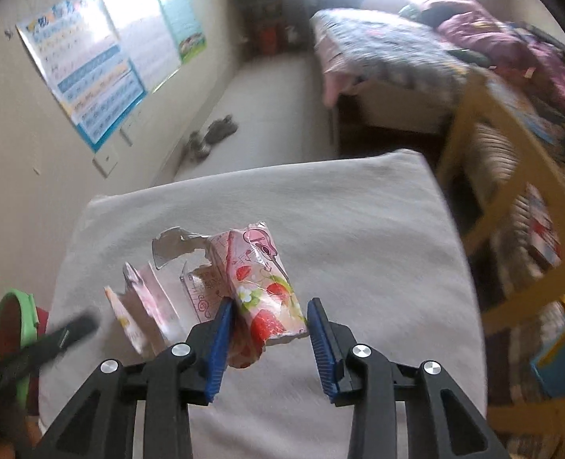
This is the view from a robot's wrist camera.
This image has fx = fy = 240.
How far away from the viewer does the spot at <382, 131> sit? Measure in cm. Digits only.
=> 50.7
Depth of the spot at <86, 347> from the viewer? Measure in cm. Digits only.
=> 19.1
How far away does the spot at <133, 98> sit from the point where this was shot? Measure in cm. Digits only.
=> 71.8
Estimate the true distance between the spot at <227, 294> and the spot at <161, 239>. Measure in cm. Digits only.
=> 7.8
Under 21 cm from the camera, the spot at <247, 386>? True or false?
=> true
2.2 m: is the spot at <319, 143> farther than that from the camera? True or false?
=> false
